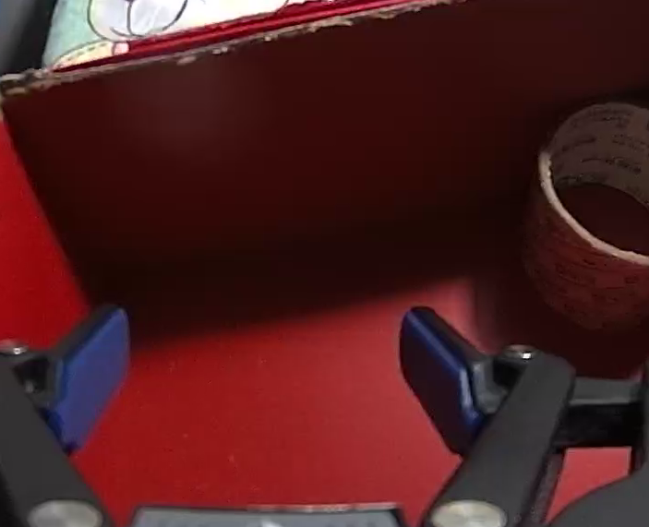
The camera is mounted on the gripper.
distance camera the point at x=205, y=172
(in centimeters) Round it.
~25 centimeters.
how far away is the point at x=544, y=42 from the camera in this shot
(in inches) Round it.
~9 inches.
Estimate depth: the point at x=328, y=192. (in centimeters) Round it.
~28 centimeters.
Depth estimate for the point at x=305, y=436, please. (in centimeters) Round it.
~27 centimeters.
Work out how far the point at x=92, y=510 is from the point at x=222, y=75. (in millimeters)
~174 millimeters.
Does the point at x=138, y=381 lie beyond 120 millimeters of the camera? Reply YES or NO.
YES.
